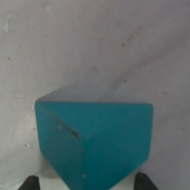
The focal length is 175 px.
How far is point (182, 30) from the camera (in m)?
0.071
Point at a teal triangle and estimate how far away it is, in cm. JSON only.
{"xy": [95, 143], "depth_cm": 6.3}
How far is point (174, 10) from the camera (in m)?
0.070
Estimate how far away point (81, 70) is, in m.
0.082
